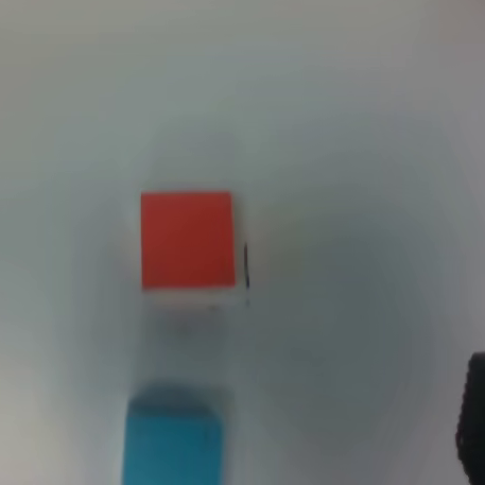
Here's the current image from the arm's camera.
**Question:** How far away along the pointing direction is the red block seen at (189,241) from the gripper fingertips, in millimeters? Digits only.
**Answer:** 149

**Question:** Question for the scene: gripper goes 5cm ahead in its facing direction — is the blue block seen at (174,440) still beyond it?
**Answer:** yes

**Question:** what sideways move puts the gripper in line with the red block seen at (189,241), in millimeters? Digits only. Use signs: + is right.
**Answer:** 11

